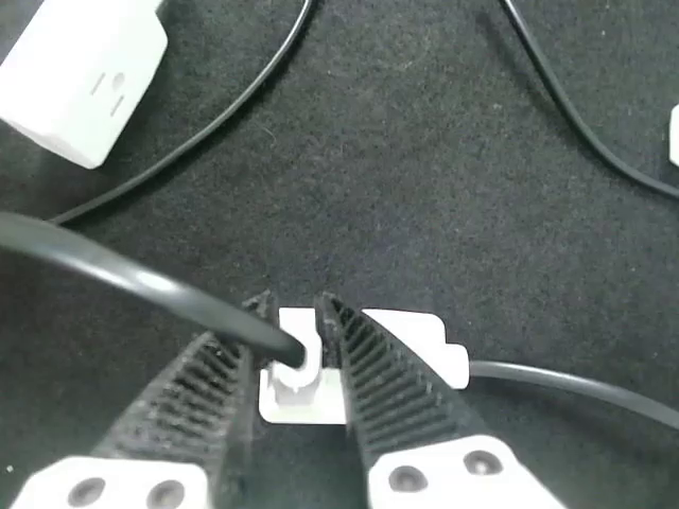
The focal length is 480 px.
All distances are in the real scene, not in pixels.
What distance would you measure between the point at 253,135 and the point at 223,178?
16 millimetres

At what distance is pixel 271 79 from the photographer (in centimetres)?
14.9

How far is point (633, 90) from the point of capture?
154 mm

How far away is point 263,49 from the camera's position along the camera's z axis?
0.491ft

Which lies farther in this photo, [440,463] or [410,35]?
[410,35]

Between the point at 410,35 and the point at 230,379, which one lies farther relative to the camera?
the point at 410,35

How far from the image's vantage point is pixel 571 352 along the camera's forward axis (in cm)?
14.6

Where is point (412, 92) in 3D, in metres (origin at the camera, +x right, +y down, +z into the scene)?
(0.024, -0.048, 0.151)

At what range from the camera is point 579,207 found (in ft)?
0.492

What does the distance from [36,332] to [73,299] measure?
1.4cm

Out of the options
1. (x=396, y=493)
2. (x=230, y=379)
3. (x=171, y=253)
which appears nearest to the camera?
(x=396, y=493)

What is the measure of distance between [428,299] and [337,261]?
0.029 metres

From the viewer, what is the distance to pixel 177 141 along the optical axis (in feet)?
0.479

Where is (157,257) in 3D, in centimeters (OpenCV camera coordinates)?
(-5.2, 0.3, 14.3)

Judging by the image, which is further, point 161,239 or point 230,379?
point 161,239

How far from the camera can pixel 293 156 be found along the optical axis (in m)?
0.147

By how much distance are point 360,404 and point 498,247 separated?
0.077m

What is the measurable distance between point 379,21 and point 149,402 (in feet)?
0.417

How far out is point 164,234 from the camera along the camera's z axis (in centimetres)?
14.3

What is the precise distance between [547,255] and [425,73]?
68mm

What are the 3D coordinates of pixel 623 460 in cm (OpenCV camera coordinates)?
(8.6, 6.4, 14.3)

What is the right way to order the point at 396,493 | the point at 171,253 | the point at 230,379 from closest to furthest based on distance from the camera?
the point at 396,493 < the point at 230,379 < the point at 171,253

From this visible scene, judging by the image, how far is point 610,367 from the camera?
146 mm
